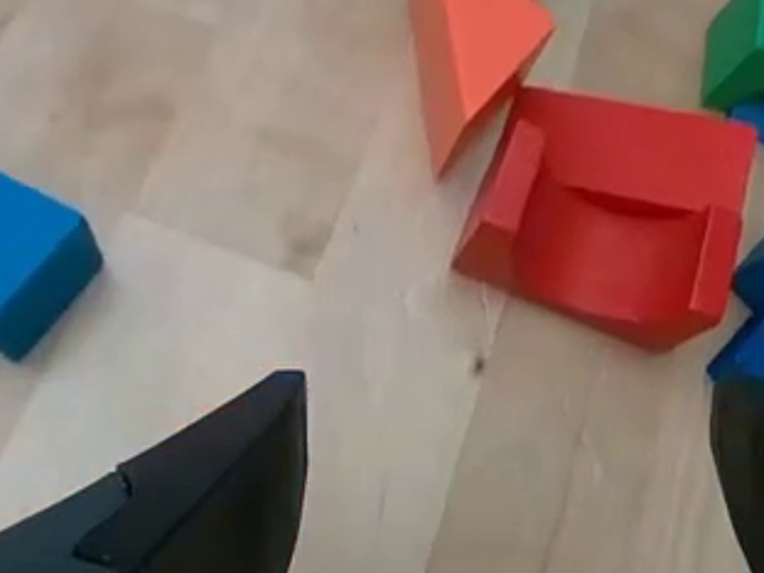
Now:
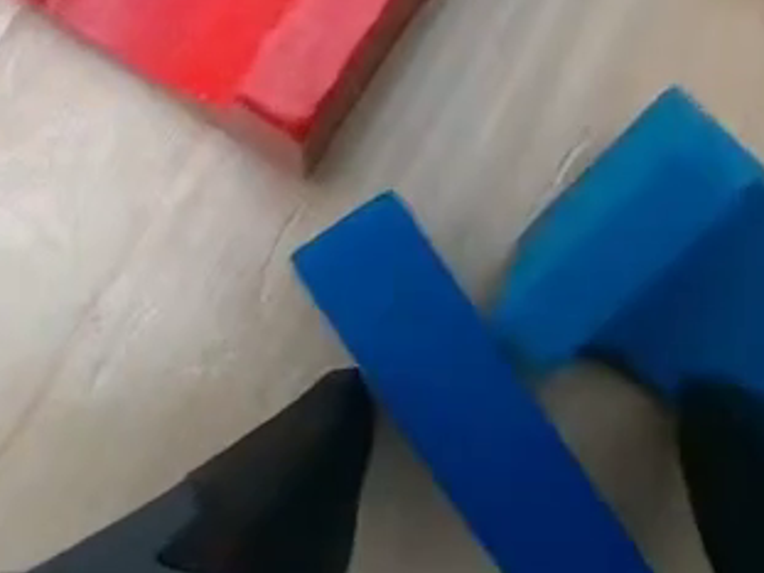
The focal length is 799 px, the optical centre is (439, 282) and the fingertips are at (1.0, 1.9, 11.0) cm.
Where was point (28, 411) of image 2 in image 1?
[564, 500]
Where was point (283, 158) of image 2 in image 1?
[669, 343]
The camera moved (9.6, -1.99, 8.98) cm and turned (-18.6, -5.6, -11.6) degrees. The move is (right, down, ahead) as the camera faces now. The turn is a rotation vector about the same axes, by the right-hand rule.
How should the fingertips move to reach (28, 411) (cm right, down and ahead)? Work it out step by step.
Match in image 1: (564, 500)
Lens distortion: small
Corrected for the turn = (564, 500) rotated by (18.6, 5.6, 11.6) degrees = (619, 266)
Parallax in x = 619 - 28 = 591 px
Pixels from centre = 619 - 439 = 180 px
Depth = (focal length * move right - pixels from centre * move ahead) / parallax = (799 * 9.6 - 180 * 8.98) / 591 = (7670.4 - 1616.4) / 591 = 6054 / 591 = 10.2 cm
Right of the camera = (x - centre x) * depth / focal length = (28 - 439) * 10.2 / 799 = -5.2 cm
Down from the camera = (y - centre y) * depth / focal length = (411 - 282) * 10.2 / 799 = 1.6 cm
From the fingertips = (right, down, depth) - fingertips = (-5.2, 1.6, 10.2) - (1.0, 1.9, 11.0) = (-6.2, -0.3, -0.8) cm
Between the fingers? no
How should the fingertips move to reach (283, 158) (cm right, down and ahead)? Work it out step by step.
Match in image 1: (669, 343)
Lens distortion: small
Corrected for the turn = (669, 343) rotated by (18.6, 5.6, 11.6) degrees = (771, 135)
Parallax in x = 771 - 283 = 488 px
Pixels from centre = 771 - 439 = 332 px
Depth = (focal length * move right - pixels from centre * move ahead) / parallax = (799 * 9.6 - 332 * 8.98) / 488 = (7670.4 - 2981.36) / 488 = 4689.04 / 488 = 9.6 cm
Right of the camera = (x - centre x) * depth / focal length = (283 - 439) * 9.6 / 799 = -1.9 cm
Down from the camera = (y - centre y) * depth / focal length = (158 - 282) * 9.6 / 799 = -1.5 cm
From the fingertips = (right, down, depth) - fingertips = (-1.9, -1.5, 9.6) - (1.0, 1.9, 11.0) = (-2.9, -3.4, -1.4) cm
Between the fingers? no
